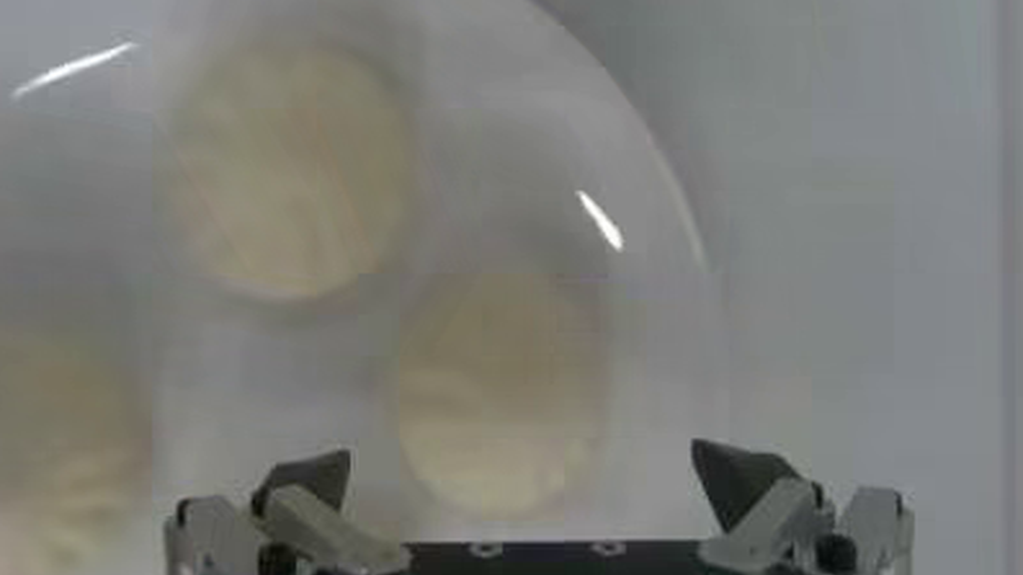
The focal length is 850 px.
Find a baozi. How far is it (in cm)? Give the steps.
Position in the image: (496, 390)
Edges: (502, 266), (502, 516)
Apparent span = 516 - 266 = 250 px
Physical span ~ 8.8 cm
Depth = focal length * physical span / apparent span = 850 * 8.8 / 250 = 29.9 cm
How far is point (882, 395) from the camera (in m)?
0.364
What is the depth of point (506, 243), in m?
0.301
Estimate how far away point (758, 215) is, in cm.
34.5
